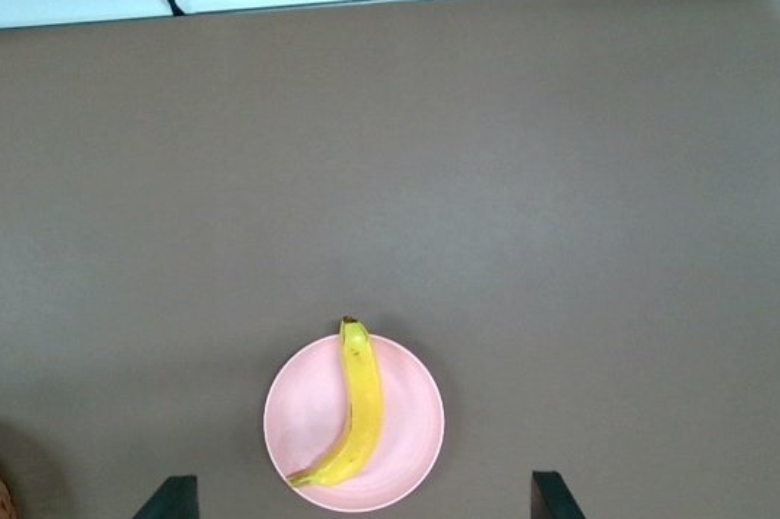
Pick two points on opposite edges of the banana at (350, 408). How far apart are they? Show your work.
Real size ≈ 16.0 cm
Endpoints: (324, 485), (372, 346)
Size in pixels = √((372 - 324)² + (485 - 346)²) = 147 px
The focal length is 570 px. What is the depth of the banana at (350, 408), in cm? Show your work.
Distance from the camera = focal length × real size / size in pixels = 570 × 16.0 / 147 = 62.0 cm
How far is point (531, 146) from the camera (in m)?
0.643
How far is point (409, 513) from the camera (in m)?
0.640
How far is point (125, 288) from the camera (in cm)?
63.0
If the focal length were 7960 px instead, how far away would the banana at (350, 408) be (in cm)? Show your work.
Distance from the camera = focal length × real size / size in pixels = 7960 × 16.0 / 147 = 866.4 cm
